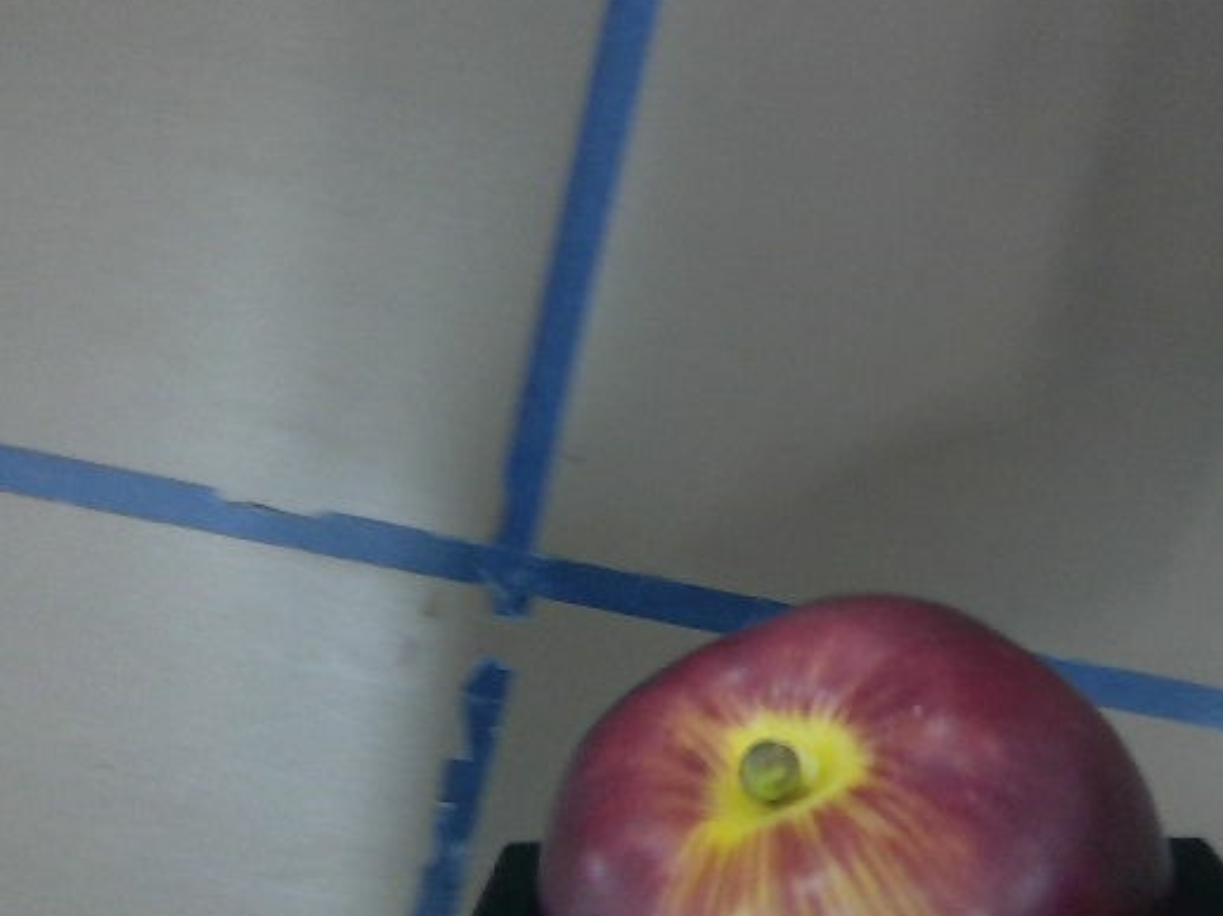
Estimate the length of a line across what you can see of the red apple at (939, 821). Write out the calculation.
Physical size ~ 7.7 cm
Edge pixels: (552, 821), (1155, 821)
Apparent size = 1155 - 552 = 603 px
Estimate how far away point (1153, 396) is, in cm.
23.5
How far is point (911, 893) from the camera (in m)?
0.121
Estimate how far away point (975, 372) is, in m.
0.232
